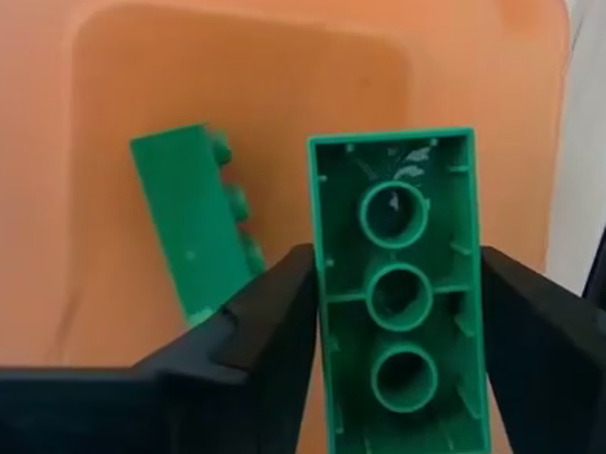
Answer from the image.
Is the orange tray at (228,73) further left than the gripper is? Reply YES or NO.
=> YES.
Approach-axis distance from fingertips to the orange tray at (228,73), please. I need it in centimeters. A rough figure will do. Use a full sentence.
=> The approach depth from the fingertips to the orange tray at (228,73) is about 6 cm.
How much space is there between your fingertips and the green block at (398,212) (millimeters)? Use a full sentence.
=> From the end effector fingertips to the green block at (398,212) it is 15 mm.
